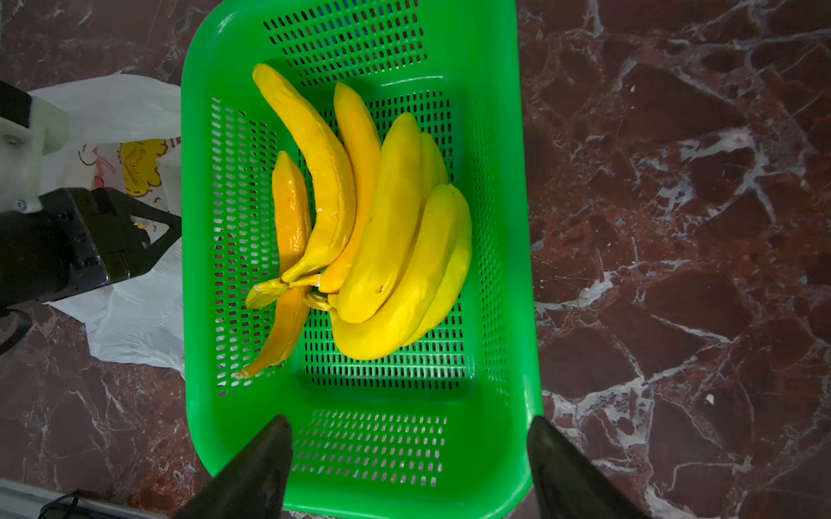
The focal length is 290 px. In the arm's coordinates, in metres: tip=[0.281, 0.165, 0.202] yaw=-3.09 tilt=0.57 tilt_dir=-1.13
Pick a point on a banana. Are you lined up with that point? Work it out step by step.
Banana: pixel (370, 339)
Where the gripper would land: (455, 330)
Offset right in the picture ≈ -0.054 m
Offset up in the picture ≈ 0.005 m (as if seen from straight overhead; perspective puts the point's pixel below the landing spot)
Picture right, in the arm's axes = (cos(yaw), sin(yaw)) = (cos(-3.09), sin(-3.09)) = (-0.999, -0.052)
Picture up, in the arm's axes = (-sin(yaw), cos(yaw)) = (0.052, -0.999)
Move = offset right × picture right + offset up × picture up = -0.054 × (-0.999, -0.052) + 0.005 × (0.052, -0.999) = (0.054, -0.002) m
Target = tip + move = (0.281, 0.165) + (0.054, -0.002) = (0.335, 0.163) m
Distance to move = √(0.054² + (-0.002)²) = 0.054 m
Lined up (within 0.02 m)? 0.054 ≥ 0.02, so no
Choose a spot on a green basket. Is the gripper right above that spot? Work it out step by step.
Green basket: pixel (411, 426)
Where the gripper would land: (455, 330)
Offset right in the picture ≈ -0.037 m
Offset up in the picture ≈ -0.076 m
Picture right, in the arm's axes = (cos(yaw), sin(yaw)) = (cos(-3.09), sin(-3.09)) = (-0.999, -0.052)
Picture up, in the arm's axes = (-sin(yaw), cos(yaw)) = (0.052, -0.999)
Move = offset right × picture right + offset up × picture up = -0.037 × (-0.999, -0.052) + (-0.076) × (0.052, -0.999) = (0.033, 0.078) m
Target = tip + move = (0.281, 0.165) + (0.033, 0.078) = (0.314, 0.243) m
Distance to move = √(0.033² + 0.078²) = 0.085 m
Lined up (within 0.02 m)? 0.085 ≥ 0.02, so no
